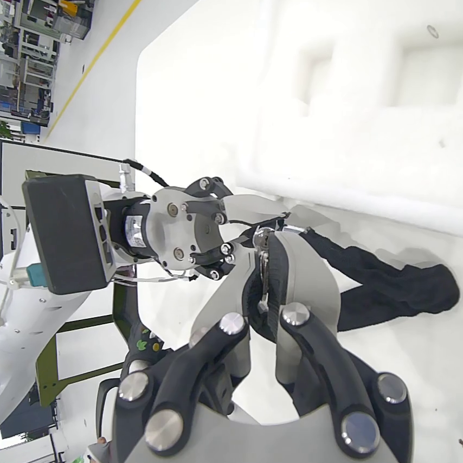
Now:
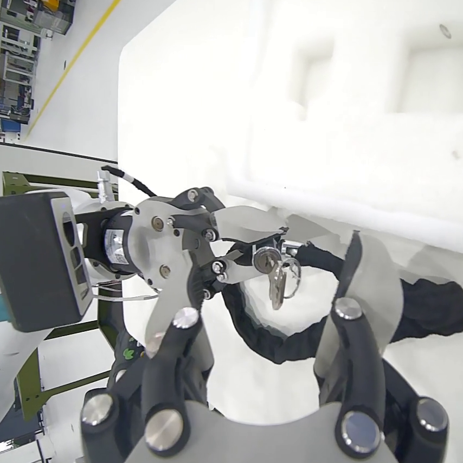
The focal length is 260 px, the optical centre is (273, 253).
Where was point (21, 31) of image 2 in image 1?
[41, 36]
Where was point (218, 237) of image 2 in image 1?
[226, 220]
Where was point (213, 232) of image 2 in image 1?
[222, 216]
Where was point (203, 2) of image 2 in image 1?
[216, 8]
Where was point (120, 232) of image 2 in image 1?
[139, 218]
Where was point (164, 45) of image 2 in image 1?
[180, 49]
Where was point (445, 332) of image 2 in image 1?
[434, 310]
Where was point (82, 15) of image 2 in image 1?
[100, 21]
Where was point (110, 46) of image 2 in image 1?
[127, 51]
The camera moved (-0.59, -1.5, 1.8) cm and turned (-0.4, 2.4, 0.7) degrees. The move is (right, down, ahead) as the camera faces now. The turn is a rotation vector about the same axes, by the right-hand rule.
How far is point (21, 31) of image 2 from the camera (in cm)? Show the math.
Same point in image 1: (41, 36)
Lens distortion: too large to triangulate
Estimated depth ~ 337.6 cm
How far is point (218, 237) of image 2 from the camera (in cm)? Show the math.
Same point in image 1: (226, 220)
Lens distortion: small
Corrected for the turn = (226, 220) rotated by (0.4, -2.4, -0.7) degrees = (214, 219)
Shift in y = 219 - 237 = -18 px
Pixels from centre = 219 - 253 = -34 px
Depth = (focal length * move down - pixels from centre * move ahead) / shift = (260 * (-1.5) - (-34) * 1.8) / (-18) = (-390 - (-61.2)) / (-18) = -328.8 / (-18) = 18.3 cm
